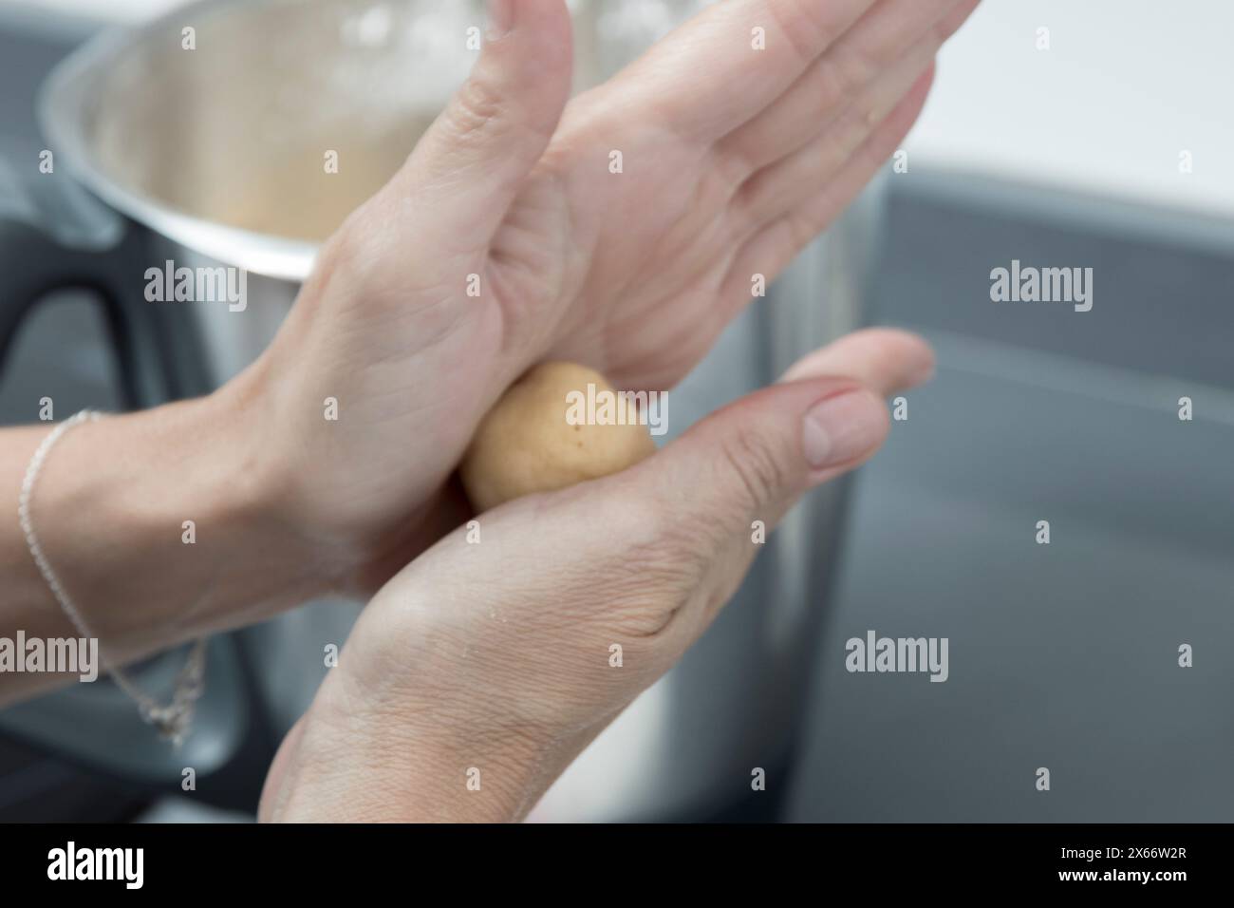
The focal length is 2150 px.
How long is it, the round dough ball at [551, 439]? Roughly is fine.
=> 4 cm
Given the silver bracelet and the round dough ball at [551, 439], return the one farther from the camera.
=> the silver bracelet
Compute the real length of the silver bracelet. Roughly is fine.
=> 8 cm
